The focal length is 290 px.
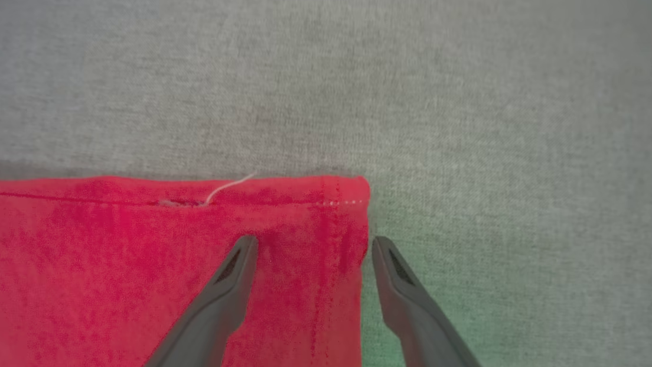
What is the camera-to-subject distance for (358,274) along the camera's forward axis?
0.366ft

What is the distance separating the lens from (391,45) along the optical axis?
143 mm

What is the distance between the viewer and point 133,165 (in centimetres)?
11.9

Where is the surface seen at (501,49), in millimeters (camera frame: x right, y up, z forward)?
(86, 66, 148)

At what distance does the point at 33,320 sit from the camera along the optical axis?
97 millimetres

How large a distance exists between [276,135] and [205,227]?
4.9 cm

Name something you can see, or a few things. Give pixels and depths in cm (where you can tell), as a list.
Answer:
- loose pale thread (217, 190)
- hem (345, 197): 11.7 cm

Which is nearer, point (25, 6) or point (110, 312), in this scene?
point (110, 312)

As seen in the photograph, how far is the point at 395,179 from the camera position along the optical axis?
126 millimetres

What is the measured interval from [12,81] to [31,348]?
12.1cm

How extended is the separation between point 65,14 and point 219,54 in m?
0.086

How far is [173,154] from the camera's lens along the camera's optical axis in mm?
122

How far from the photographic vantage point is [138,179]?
11.4 cm

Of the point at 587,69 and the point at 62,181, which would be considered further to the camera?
the point at 587,69

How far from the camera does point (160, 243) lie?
0.349 ft

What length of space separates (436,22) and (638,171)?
119 mm

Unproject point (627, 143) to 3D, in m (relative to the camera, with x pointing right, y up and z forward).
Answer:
(0.144, 0.019, 0.141)

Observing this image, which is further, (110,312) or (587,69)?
(587,69)
